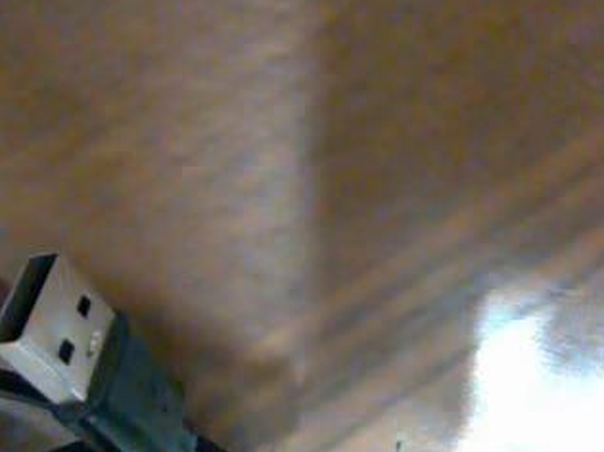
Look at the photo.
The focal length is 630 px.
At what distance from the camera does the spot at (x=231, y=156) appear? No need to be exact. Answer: 86 millimeters.
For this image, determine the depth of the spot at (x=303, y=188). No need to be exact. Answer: 91 millimeters.
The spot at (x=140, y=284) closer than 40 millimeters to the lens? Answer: Nope.
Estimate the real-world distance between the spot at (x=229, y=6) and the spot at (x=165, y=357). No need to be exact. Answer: 49 millimeters.
